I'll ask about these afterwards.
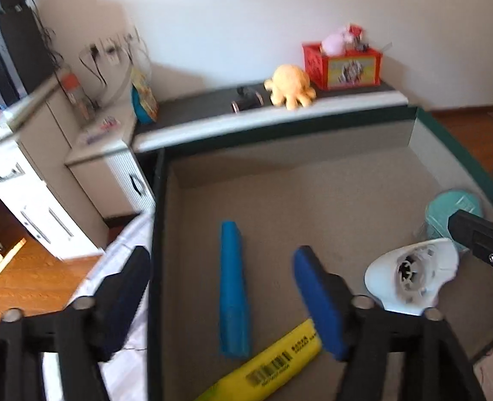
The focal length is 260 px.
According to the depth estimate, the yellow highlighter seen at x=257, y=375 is 13cm from the camera.
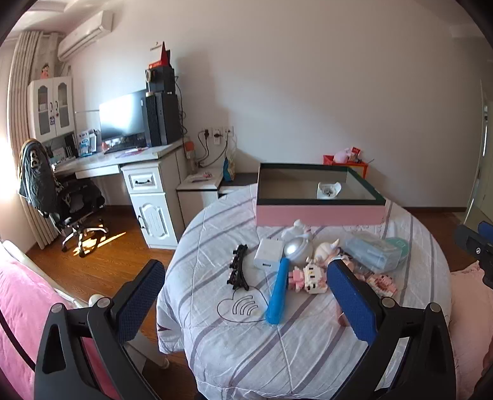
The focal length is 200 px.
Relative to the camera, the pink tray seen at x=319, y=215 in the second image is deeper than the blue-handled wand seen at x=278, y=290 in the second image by 14cm.
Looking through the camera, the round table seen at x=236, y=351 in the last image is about 16cm away.
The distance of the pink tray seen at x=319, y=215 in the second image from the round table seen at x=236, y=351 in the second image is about 28cm.
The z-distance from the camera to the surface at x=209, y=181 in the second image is 132cm.
